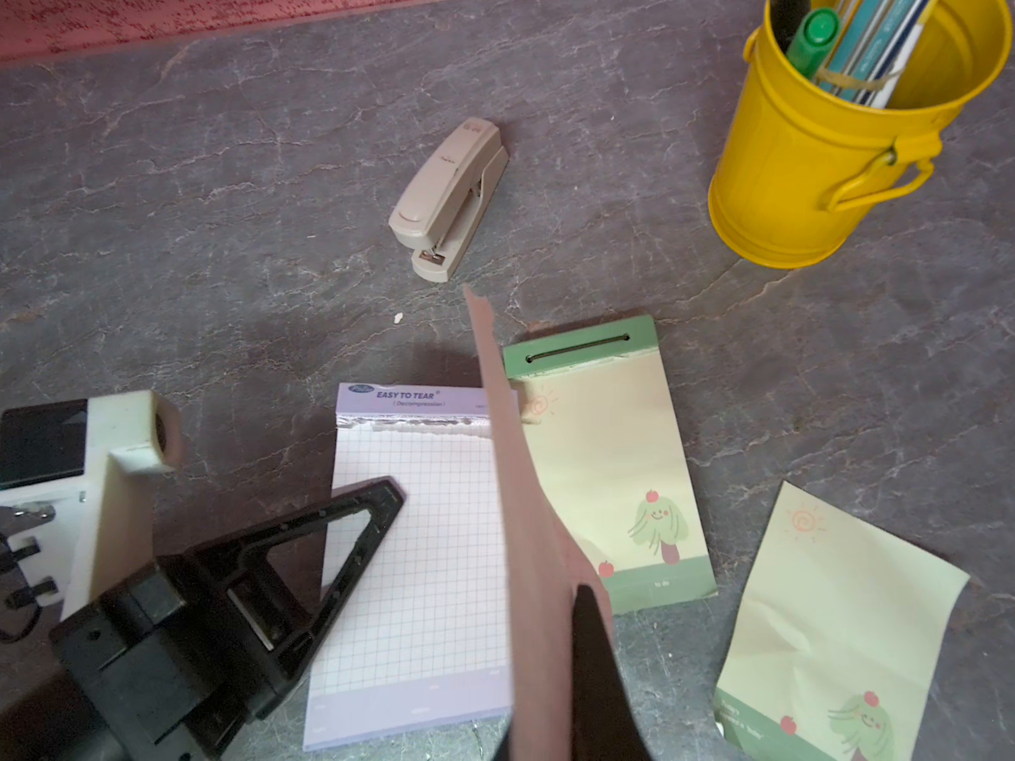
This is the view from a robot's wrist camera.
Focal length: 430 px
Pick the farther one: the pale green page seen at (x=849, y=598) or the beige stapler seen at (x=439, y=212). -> beige stapler
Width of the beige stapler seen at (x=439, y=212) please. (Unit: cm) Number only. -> 5.0
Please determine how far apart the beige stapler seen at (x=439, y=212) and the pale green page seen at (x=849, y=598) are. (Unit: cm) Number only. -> 29.9
